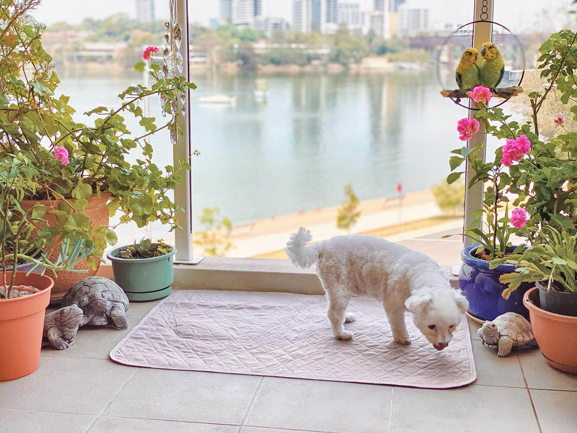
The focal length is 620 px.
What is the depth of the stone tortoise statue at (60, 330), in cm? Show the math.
Opposite edges: (63, 306), (63, 349)
True size ≈ 16.7 cm
Size in pixels = 349 - 306 = 43 px
Depth = focal length · true size / size in pixels = 620 · 16.7 / 43 = 240.8 cm
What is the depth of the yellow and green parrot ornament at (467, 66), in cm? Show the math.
Opposite edges: (467, 48), (469, 90)
True size ≈ 17.4 cm
Size in pixels = √((469 - 467)² + (90 - 48)²) = 42 px
Depth = focal length · true size / size in pixels = 620 · 17.4 / 42 = 256.9 cm
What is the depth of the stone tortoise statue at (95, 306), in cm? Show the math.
Opposite edges: (61, 302), (129, 302)
True size ≈ 28.4 cm
Size in pixels = 129 - 61 = 68 px
Depth = focal length · true size / size in pixels = 620 · 28.4 / 68 = 258.9 cm
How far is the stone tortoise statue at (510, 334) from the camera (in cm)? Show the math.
Opposite edges: (482, 343), (530, 324)
True size ≈ 19.6 cm
Size in pixels = √((530 - 482)² + (343 - 324)²) = 52 px
Depth = focal length · true size / size in pixels = 620 · 19.6 / 52 = 233.7 cm
